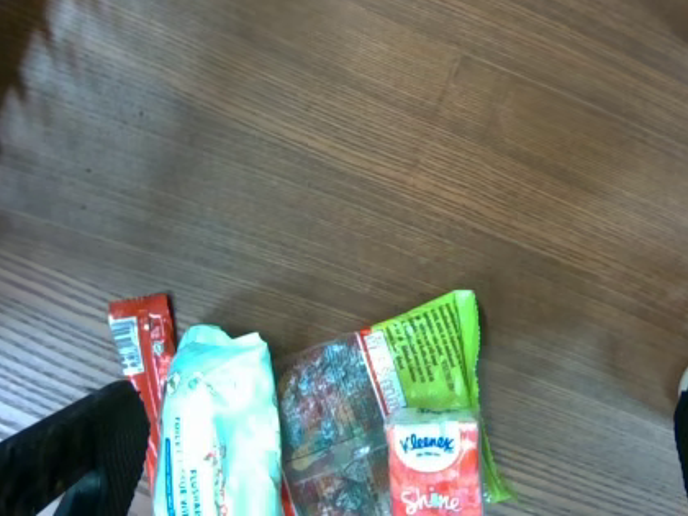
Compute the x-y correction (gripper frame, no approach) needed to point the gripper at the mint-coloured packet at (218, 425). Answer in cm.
10.0 cm to the left, 14.2 cm down
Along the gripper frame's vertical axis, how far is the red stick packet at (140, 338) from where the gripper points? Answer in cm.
12.5 cm down
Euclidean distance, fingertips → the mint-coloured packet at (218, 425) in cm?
around 21.5 cm
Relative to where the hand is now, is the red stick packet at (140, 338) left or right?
left
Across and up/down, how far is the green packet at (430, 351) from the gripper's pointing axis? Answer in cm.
1.0 cm to the right, 13.5 cm down
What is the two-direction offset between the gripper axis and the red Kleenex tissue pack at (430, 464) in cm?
0.9 cm to the right, 16.9 cm down
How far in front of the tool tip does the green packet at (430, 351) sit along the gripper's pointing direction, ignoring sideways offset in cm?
around 17.9 cm
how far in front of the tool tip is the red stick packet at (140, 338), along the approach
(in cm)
around 17.6 cm
